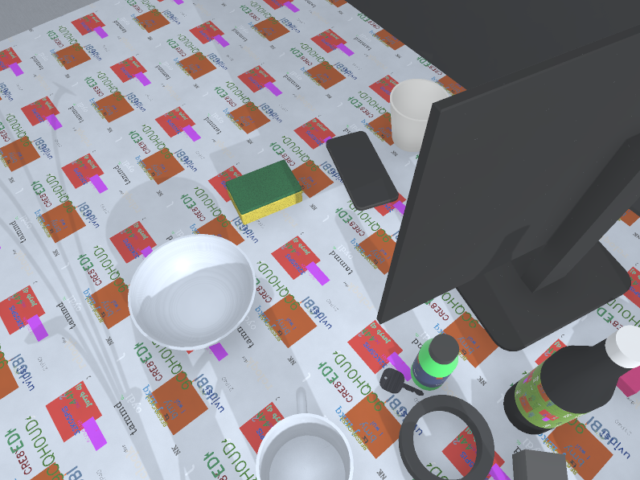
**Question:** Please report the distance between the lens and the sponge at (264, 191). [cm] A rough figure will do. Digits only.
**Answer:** 71

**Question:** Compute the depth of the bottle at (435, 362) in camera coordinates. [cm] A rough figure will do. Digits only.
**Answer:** 53

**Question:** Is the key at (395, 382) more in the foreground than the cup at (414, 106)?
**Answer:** Yes.

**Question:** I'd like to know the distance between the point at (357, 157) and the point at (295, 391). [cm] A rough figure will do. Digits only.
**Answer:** 37

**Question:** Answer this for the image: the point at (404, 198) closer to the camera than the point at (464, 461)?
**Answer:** No.

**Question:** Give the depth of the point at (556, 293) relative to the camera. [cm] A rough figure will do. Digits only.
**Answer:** 65

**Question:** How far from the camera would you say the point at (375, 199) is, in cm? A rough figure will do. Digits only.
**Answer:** 73

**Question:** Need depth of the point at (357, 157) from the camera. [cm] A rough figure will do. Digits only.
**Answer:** 77

